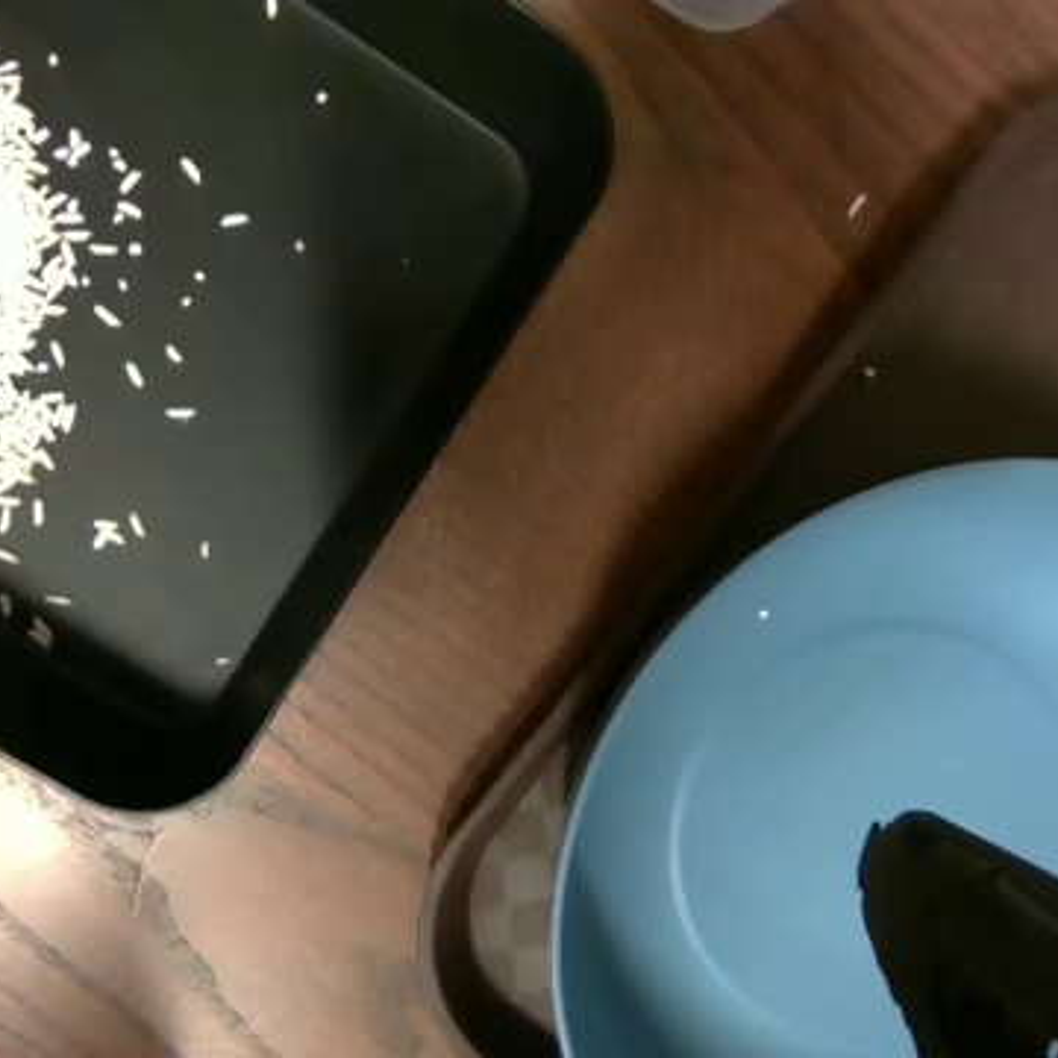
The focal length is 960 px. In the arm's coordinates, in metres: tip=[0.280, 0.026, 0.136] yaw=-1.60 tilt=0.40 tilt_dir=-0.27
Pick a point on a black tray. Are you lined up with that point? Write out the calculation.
Black tray: pixel (339, 354)
Spot straight below the gripper: (342, 627)
Error right in the image ≈ -0.002 m
Error up in the image ≈ 0.068 m
Image right, in the arm's axes = (cos(yaw), sin(yaw)) = (cos(-1.60), sin(-1.60)) = (-0.029, -1.000)
Image up, in the arm's axes = (-sin(yaw), cos(yaw)) = (1.000, -0.029)
Move = error right * image right + error up * image up = -0.002 * (-0.029, -1.000) + 0.068 * (1.000, -0.029) = (0.068, 0.000) m
Target = tip + move = (0.280, 0.026) + (0.068, 0.000) = (0.348, 0.026) m
Length of the move = sqrt(0.068^2 + 0.000^2) = 0.068 m
Lined up (within 0.02 m)? 0.068 >= 0.02, so no
